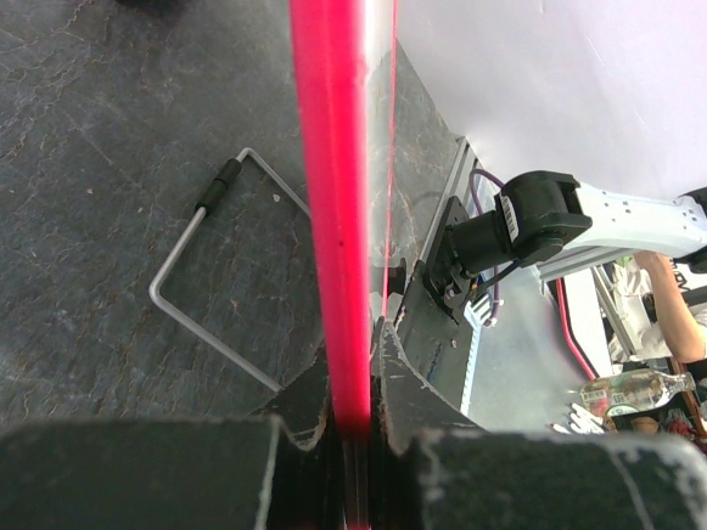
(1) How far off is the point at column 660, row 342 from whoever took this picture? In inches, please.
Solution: Roughly 55.4 inches.
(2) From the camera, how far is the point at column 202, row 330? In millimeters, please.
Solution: Roughly 259 millimeters.
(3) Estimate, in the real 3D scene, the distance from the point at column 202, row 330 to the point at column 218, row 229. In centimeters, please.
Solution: Roughly 6.8 centimeters.
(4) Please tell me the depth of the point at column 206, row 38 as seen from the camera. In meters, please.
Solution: Roughly 0.348 meters.
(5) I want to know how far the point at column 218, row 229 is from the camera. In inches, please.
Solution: Roughly 11.6 inches.
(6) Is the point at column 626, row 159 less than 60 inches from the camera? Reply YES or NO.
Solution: YES.
